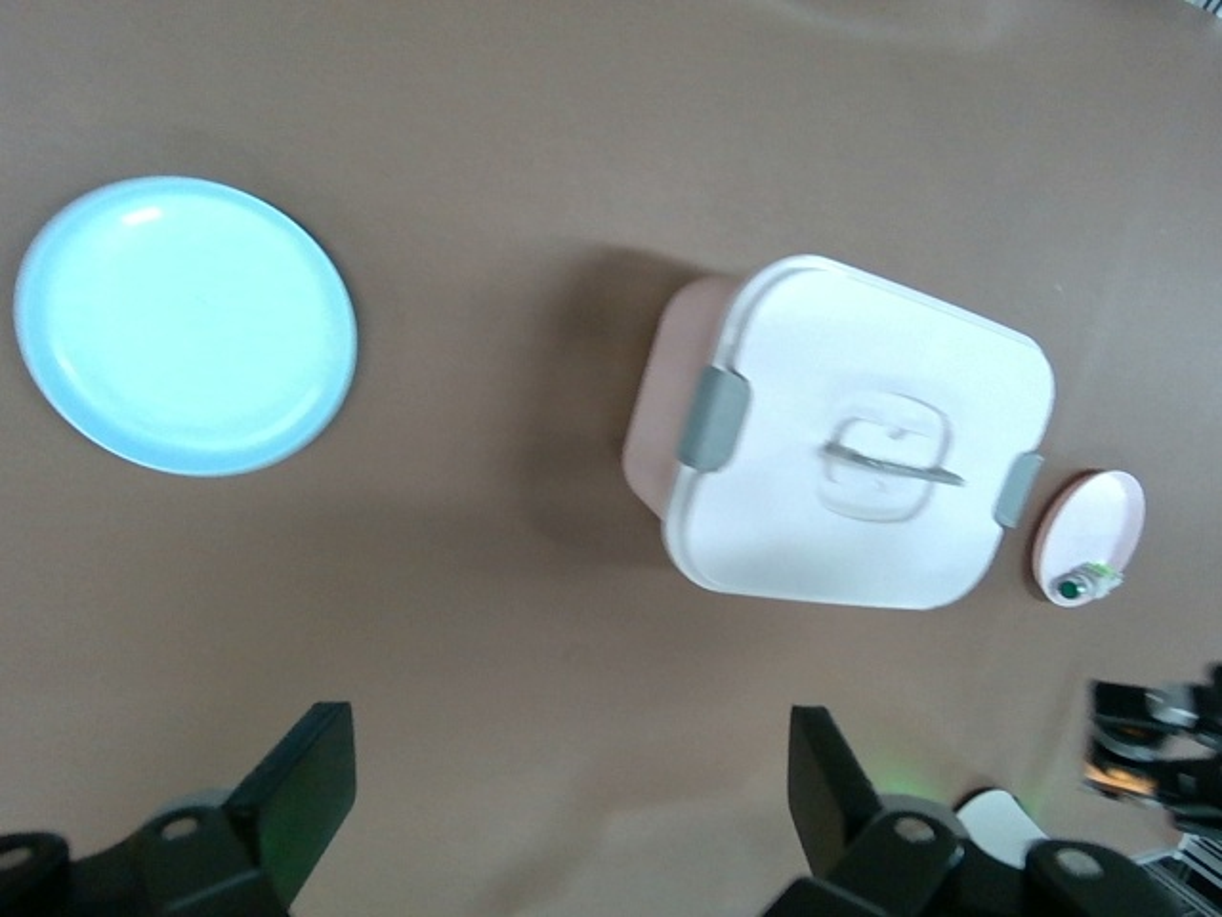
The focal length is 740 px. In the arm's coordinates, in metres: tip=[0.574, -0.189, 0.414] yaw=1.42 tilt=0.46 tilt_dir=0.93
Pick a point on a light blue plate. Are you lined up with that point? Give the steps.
Light blue plate: pixel (188, 325)
Where the gripper would land: (367, 399)
Error right in the picture ~ -0.105 m
Error up in the picture ~ 0.061 m
Picture right, in the arm's axes = (cos(yaw), sin(yaw)) = (cos(1.42), sin(1.42)) = (0.150, 0.989)
Picture up, in the arm's axes = (-sin(yaw), cos(yaw)) = (-0.989, 0.150)
Move = error right * picture right + error up * picture up = -0.105 * (0.150, 0.989) + 0.061 * (-0.989, 0.150) = (-0.076, -0.095) m
Target = tip + move = (0.574, -0.189) + (-0.076, -0.095) = (0.498, -0.284) m
Length of the move = sqrt((-0.076)**2 + (-0.095)**2) = 0.122 m
Lined up (within 0.02 m)? 0.122 >= 0.02, so no
